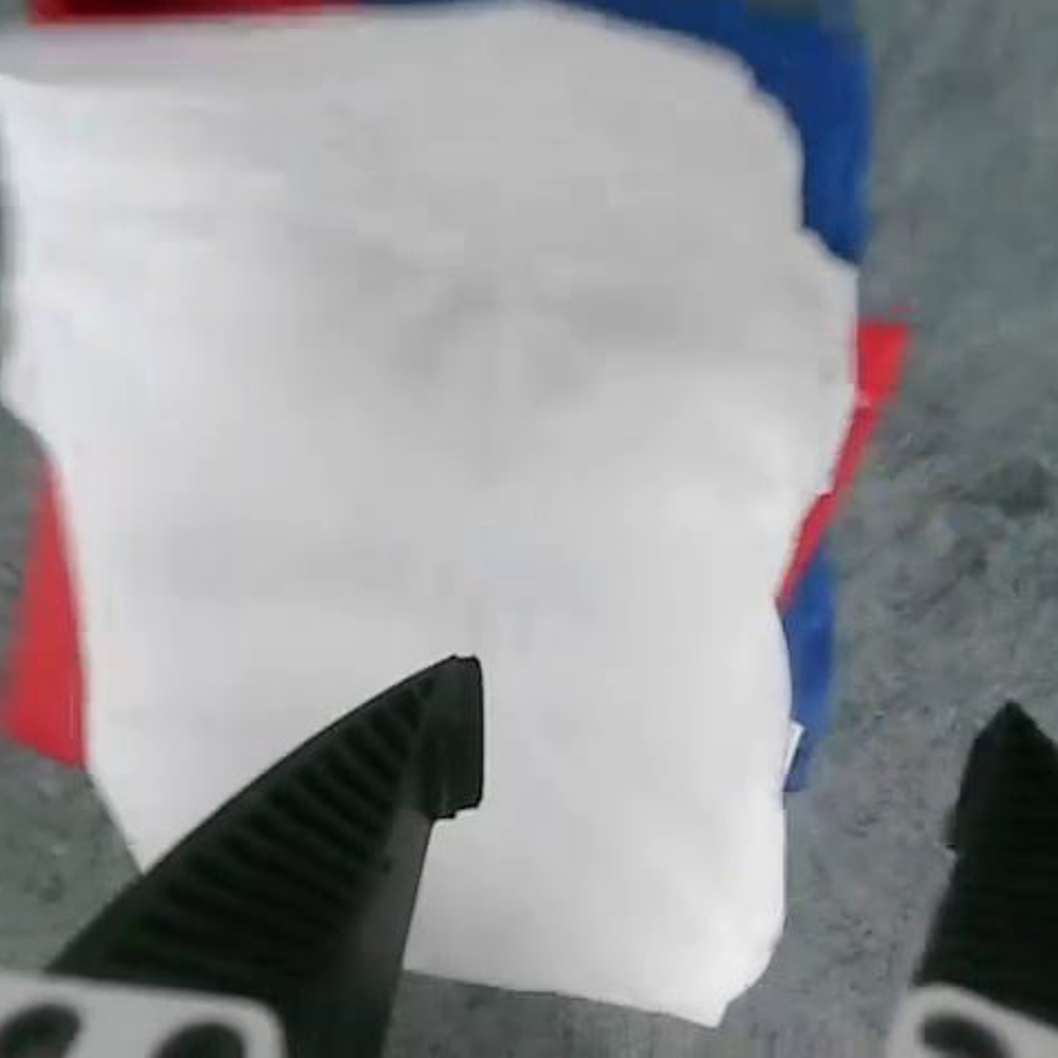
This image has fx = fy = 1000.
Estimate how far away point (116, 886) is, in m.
0.25
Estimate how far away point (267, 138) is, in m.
0.17
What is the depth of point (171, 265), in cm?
17.9
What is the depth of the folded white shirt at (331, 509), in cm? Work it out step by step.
Physical size ≈ 14.7 cm
Edge pixels: (60, 509), (828, 509)
Size in the image = 828 - 60 = 768 px
Depth = focal length · physical size / size in the image = 1000 · 14.7 / 768 = 19.1 cm
